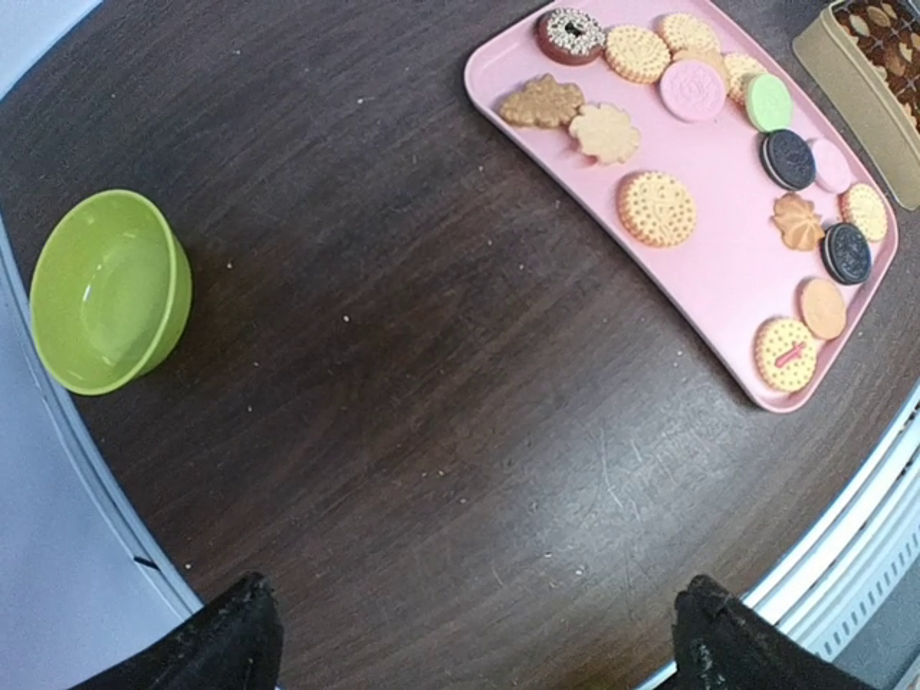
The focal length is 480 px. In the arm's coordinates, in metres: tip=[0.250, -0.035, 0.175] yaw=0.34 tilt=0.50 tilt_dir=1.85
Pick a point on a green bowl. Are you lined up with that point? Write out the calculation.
Green bowl: at (112, 276)
Going straight down, the gripper lands at: (469, 480)
Error right in the image ≈ -0.225 m
Error up in the image ≈ 0.117 m
Image right, in the arm's axes = (cos(yaw), sin(yaw)) = (cos(0.34), sin(0.34)) = (0.943, 0.333)
Image up, in the arm's axes = (-sin(yaw), cos(yaw)) = (-0.333, 0.943)
Move = error right * image right + error up * image up = -0.225 * (0.943, 0.333) + 0.117 * (-0.333, 0.943) = (-0.251, 0.035) m
Target = tip + move = (0.250, -0.035) + (-0.251, 0.035) = (-0.001, 0.000) m
Distance to move = sqrt((-0.251)^2 + 0.035^2) = 0.253 m
Lined up (within 0.02 m)? 0.253 >= 0.02, so no
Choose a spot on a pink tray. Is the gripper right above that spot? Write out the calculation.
Pink tray: at (733, 279)
Going straight down, the gripper lands at: (469, 480)
Error right in the image ≈ 0.167 m
Error up in the image ≈ 0.118 m
Image right, in the arm's axes = (cos(yaw), sin(yaw)) = (cos(0.34), sin(0.34)) = (0.943, 0.333)
Image up, in the arm's axes = (-sin(yaw), cos(yaw)) = (-0.333, 0.943)
Move = error right * image right + error up * image up = 0.167 * (0.943, 0.333) + 0.118 * (-0.333, 0.943) = (0.118, 0.167) m
Target = tip + move = (0.250, -0.035) + (0.118, 0.167) = (0.368, 0.132) m
Distance to move = sqrt(0.118^2 + 0.167^2) = 0.204 m
Lined up (within 0.02 m)? 0.204 >= 0.02, so no
